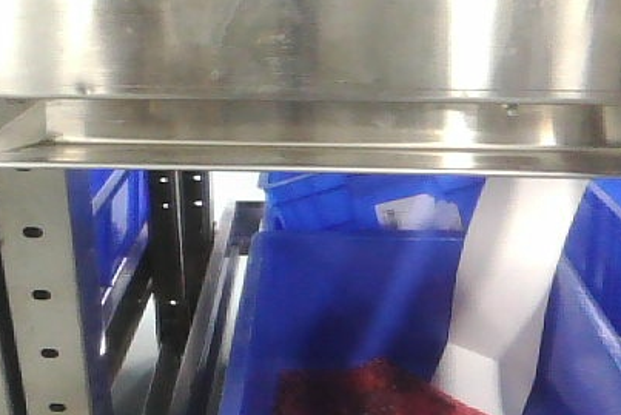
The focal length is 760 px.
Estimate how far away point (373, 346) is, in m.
0.936
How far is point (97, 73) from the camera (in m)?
0.304
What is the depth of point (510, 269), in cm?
85.2
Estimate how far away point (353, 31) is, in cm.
29.5
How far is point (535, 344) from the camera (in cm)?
85.2
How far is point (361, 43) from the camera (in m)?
0.295
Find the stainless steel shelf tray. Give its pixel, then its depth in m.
(496, 48), 0.293 m
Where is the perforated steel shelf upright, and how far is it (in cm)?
(0, 309), 51.4 cm
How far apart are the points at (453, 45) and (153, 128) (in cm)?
13.7
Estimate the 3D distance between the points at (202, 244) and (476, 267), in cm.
55.1
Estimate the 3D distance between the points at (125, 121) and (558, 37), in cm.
18.5
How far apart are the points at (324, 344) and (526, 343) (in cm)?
23.8
